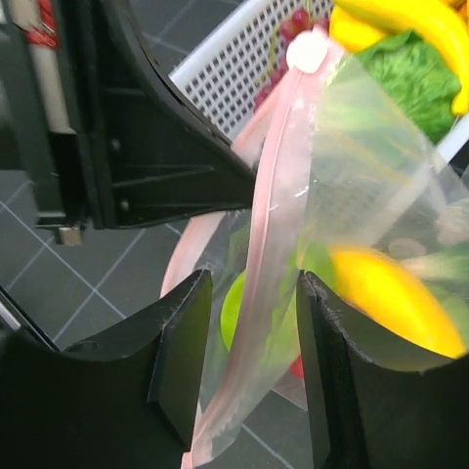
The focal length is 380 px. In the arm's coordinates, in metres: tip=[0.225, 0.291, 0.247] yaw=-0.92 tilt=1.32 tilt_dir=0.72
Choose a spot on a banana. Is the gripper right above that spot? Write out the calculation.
Banana: at (432, 19)
Spot straight below the gripper: (252, 280)
Gap right in the picture ≈ 0.127 m
Gap up in the picture ≈ 0.260 m
Picture right, in the arm's axes = (cos(yaw), sin(yaw)) = (cos(-0.92), sin(-0.92)) = (0.606, -0.796)
Picture up, in the arm's axes = (-sin(yaw), cos(yaw)) = (0.796, 0.606)
Move = gap right × picture right + gap up × picture up = 0.127 × (0.606, -0.796) + 0.260 × (0.796, 0.606) = (0.284, 0.056) m
Target = tip + move = (0.225, 0.291) + (0.284, 0.056) = (0.509, 0.347) m
Length of the move = √(0.284² + 0.056²) = 0.289 m
Lined up (within 0.02 m)? 0.289 ≥ 0.02, so no
